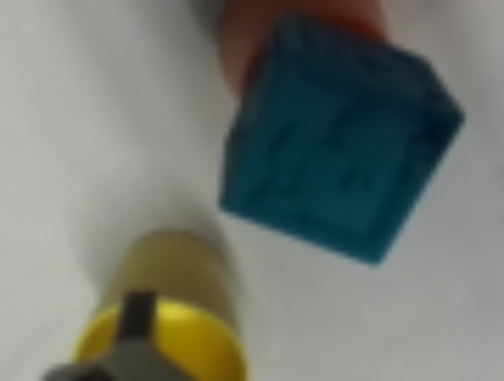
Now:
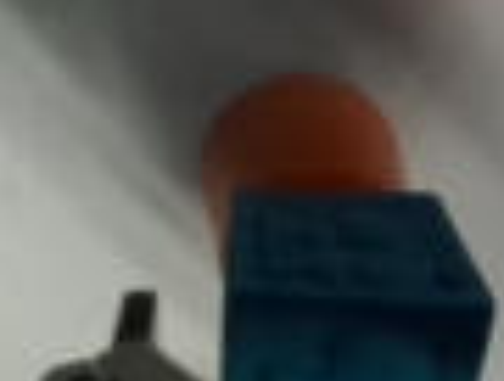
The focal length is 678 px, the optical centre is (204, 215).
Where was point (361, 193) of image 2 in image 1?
[371, 36]
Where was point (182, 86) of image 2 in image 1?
out of view
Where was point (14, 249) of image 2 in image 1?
[38, 30]
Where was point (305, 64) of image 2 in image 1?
out of view
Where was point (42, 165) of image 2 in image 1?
out of view
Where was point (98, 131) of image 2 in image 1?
out of view
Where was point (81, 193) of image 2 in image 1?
out of view
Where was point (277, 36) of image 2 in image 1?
out of view
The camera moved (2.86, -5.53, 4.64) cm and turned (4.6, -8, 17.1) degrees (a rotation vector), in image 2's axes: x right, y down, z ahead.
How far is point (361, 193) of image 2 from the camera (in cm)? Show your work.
Match in image 1: (371, 36)
Lens distortion: small
Without the rotation = (371, 36) rotated by (-4.6, 8, -17.1) degrees = (415, 31)
Parallax in y = 31 - 193 = -162 px
Pixels from centre = 31 - 215 = -184 px
Depth = (focal length × move down - pixels from centre × move ahead) / parallax = (678 × (-5.53) - (-184) × 4.64) / (-162) = (-3749.34 - (-853.76)) / (-162) = -2895.58 / (-162) = 17.9 cm
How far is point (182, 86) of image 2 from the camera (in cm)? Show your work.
Match in image 1: out of view, so can't triangulate
Depth by eye ≈ 25.6 cm
